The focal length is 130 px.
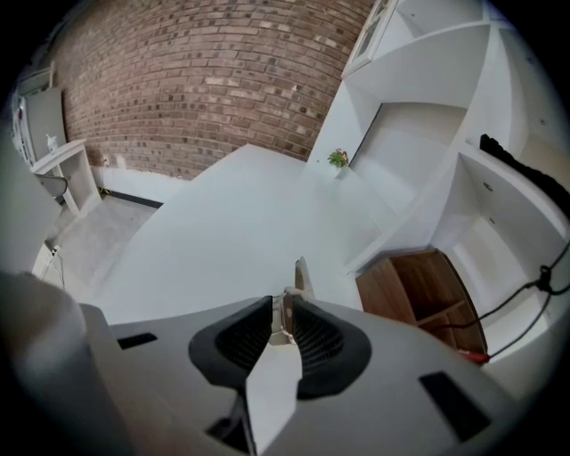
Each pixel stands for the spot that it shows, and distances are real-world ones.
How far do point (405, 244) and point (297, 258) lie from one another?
171mm

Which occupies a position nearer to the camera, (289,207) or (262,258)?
(262,258)

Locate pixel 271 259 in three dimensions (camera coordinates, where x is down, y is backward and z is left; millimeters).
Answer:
(40, -195, 18)

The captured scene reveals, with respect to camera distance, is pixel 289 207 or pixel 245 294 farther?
pixel 289 207

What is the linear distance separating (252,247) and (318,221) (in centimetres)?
17.8

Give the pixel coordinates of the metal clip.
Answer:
[300, 277]

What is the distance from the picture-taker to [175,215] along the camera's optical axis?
19.2 cm

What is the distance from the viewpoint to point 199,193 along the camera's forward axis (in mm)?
250

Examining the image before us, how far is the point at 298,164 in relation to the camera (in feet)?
2.143

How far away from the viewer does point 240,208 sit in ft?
0.841

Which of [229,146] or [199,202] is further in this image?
[229,146]

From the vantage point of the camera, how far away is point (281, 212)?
289 mm

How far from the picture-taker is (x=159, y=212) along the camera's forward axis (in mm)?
184

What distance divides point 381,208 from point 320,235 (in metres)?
0.417

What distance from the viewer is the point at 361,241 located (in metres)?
0.306

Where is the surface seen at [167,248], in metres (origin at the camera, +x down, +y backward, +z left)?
(0.023, -0.150, 0.158)

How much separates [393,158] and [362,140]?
268mm

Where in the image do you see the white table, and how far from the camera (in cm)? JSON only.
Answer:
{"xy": [223, 223], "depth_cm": 21.5}

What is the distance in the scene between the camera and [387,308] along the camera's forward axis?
127 millimetres
